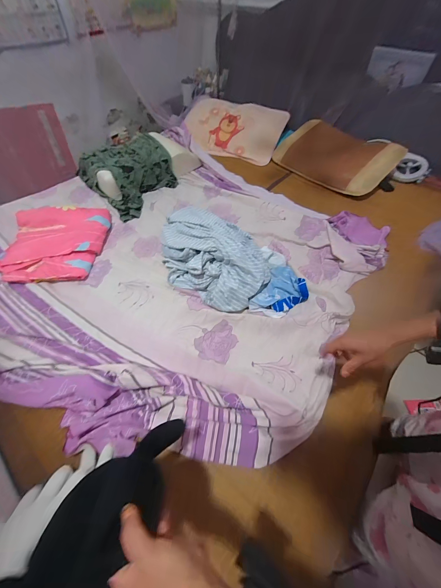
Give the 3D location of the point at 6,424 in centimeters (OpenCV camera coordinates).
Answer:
(-55.7, 33.8, 59.6)

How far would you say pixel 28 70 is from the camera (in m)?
1.439

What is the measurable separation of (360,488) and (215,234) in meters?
0.875

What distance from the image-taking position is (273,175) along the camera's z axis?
1515 millimetres

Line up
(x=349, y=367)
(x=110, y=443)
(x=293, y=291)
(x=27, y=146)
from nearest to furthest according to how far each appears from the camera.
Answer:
(x=349, y=367)
(x=110, y=443)
(x=293, y=291)
(x=27, y=146)

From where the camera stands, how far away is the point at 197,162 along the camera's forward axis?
1392 mm

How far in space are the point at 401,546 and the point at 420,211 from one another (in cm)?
143.4

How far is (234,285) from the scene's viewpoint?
78.9 centimetres

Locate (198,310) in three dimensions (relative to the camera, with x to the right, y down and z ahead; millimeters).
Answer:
(-78, 56, 803)

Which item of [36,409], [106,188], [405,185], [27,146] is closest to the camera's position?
[36,409]

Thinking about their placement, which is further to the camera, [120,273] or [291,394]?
[120,273]

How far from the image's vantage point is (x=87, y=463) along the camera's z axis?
1.753ft

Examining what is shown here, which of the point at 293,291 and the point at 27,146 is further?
the point at 27,146

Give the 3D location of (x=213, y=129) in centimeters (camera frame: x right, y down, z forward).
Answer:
(-4.7, -109.5, 153.1)

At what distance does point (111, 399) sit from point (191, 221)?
73.5 cm

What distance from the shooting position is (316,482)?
0.588 metres

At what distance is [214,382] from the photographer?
65.3 centimetres

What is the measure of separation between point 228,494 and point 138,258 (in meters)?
0.849

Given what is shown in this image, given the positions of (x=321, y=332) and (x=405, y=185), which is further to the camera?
(x=405, y=185)

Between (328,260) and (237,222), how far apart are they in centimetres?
45.8

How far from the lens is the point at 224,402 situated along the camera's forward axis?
618mm

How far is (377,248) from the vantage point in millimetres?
953

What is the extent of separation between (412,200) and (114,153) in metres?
1.623
